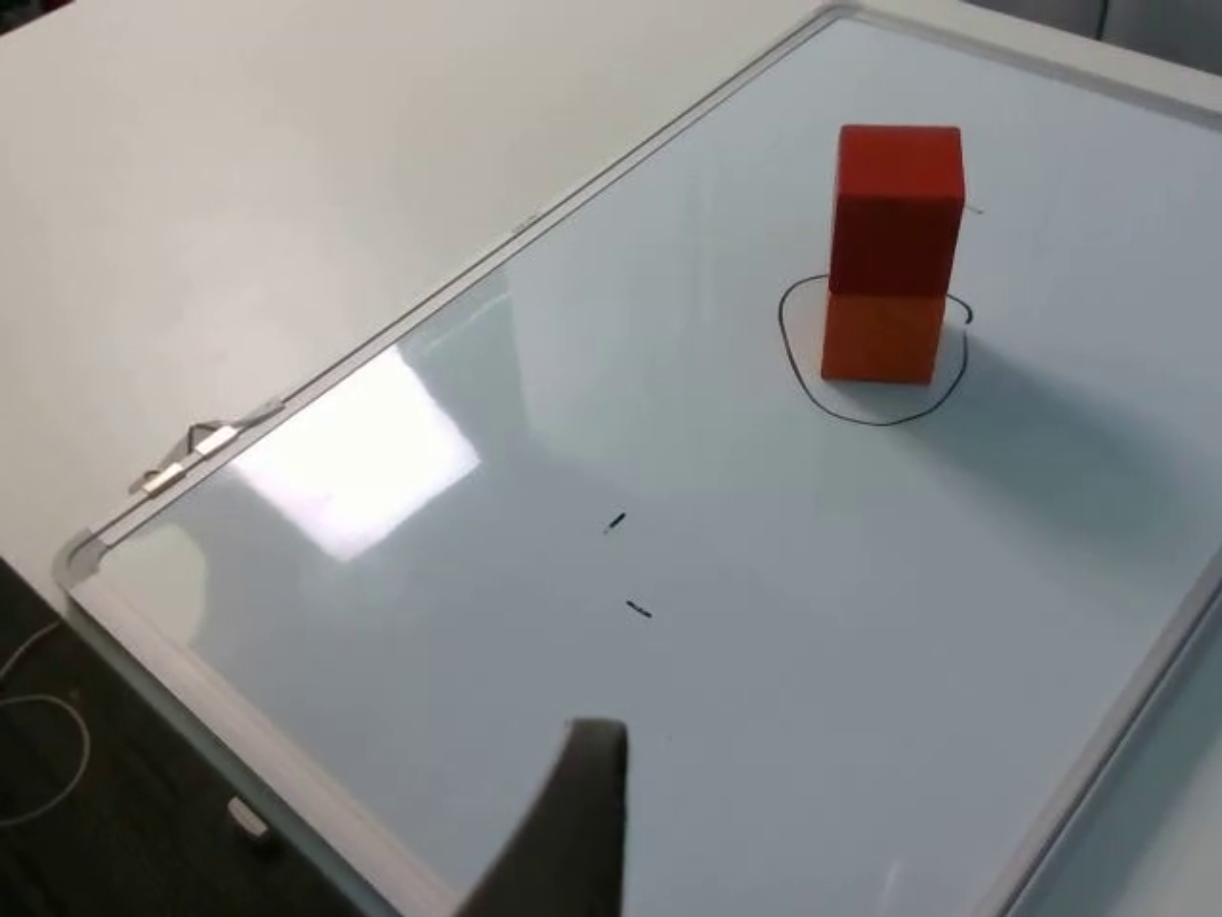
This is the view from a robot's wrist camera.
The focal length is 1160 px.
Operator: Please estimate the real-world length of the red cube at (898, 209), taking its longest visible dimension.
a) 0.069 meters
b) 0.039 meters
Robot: a
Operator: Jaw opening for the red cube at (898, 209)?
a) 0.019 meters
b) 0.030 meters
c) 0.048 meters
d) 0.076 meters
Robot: c
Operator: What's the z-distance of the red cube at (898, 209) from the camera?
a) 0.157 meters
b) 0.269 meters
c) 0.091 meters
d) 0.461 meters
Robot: d
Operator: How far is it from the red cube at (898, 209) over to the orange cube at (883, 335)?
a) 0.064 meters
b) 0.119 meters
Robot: a
